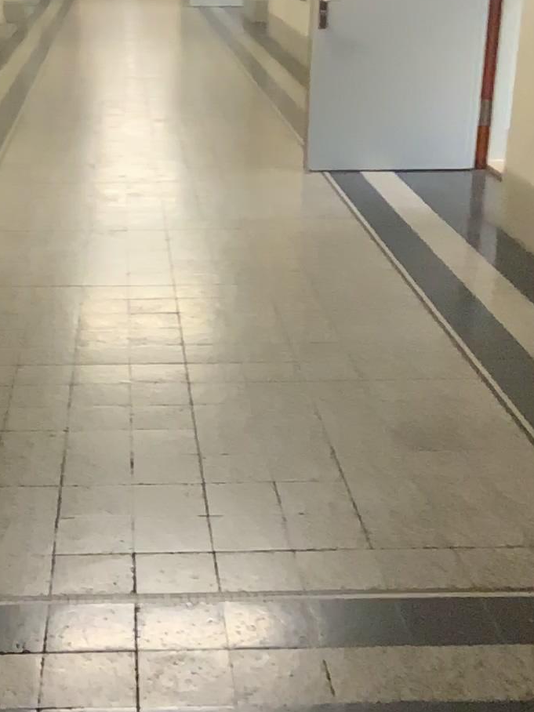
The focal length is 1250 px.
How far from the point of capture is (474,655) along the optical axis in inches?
107

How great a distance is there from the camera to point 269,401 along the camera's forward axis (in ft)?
13.3

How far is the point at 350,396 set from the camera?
4.12 metres

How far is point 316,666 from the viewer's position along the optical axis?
2.64 m

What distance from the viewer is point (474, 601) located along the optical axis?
2.92 meters

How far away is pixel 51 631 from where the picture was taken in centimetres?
273

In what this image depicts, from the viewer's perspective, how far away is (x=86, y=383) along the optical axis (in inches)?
164

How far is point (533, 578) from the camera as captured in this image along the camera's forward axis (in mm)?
3029

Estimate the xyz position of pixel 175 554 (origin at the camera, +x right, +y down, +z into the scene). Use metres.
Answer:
(-0.23, 0.49, 3.08)

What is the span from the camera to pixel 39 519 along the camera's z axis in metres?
3.23
